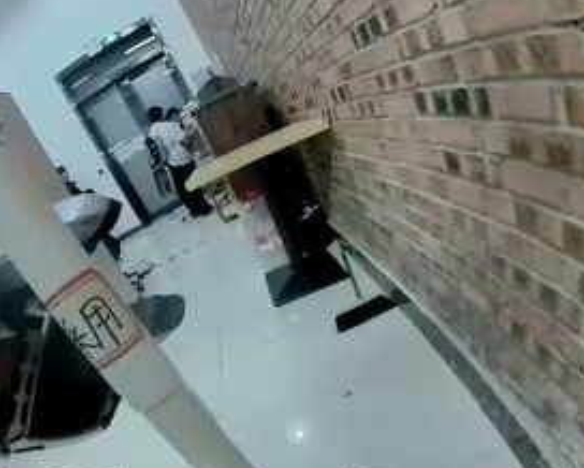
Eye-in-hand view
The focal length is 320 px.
Q: Say how far the surface at (297, 170) is from the surface at (185, 54). Tell me briefly.
A: Roughly 4.29 metres in a straight line.
Q: What distance separates the surface at (273, 243) from the surface at (101, 320)? Tell me briefly.
A: 1.78 metres or so.
Q: Please tell me the depth of the surface at (402, 39) as seen from the camera. Tell me briefly.
A: The depth is 0.62 metres.
Q: does the surface at (185, 54) exceed 10 metres in distance from the camera
A: No
